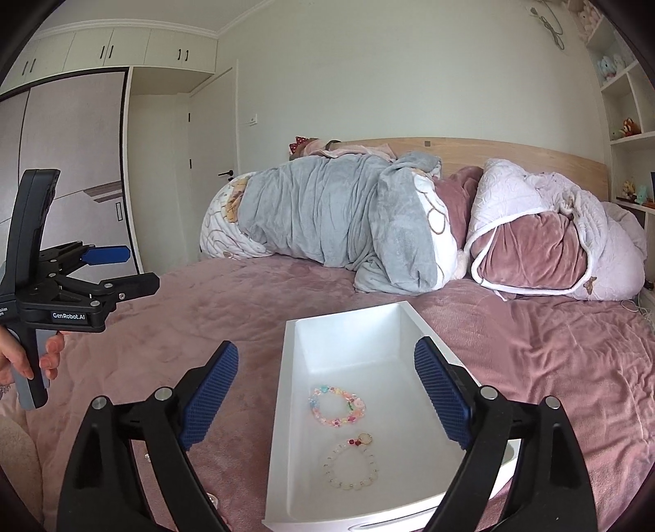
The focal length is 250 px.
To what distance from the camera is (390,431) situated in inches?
9.99

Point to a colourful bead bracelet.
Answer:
(336, 406)

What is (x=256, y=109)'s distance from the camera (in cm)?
160.2

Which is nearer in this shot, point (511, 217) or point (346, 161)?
point (511, 217)

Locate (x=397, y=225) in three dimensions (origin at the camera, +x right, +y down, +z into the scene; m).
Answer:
(0.172, -0.115, 0.595)

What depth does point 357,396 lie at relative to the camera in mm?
323

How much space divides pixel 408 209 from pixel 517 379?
456 mm

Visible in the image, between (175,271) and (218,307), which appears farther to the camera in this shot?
(175,271)

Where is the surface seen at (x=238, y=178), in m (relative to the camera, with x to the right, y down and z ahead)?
(-0.427, -0.449, 1.096)

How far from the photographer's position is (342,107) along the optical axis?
4.179 ft

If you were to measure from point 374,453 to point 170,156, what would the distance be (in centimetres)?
287.5

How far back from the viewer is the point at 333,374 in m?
0.38

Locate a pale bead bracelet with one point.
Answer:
(351, 466)

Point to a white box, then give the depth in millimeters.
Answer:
(287, 409), 195 millimeters

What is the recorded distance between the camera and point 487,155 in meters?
0.92

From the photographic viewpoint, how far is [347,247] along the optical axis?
0.84m

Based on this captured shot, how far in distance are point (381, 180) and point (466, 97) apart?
0.84 meters

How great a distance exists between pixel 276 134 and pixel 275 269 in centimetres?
118.4

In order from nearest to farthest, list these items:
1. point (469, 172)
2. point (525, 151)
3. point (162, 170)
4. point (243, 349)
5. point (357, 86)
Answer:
point (243, 349) < point (469, 172) < point (525, 151) < point (357, 86) < point (162, 170)

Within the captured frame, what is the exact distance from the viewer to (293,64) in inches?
51.94
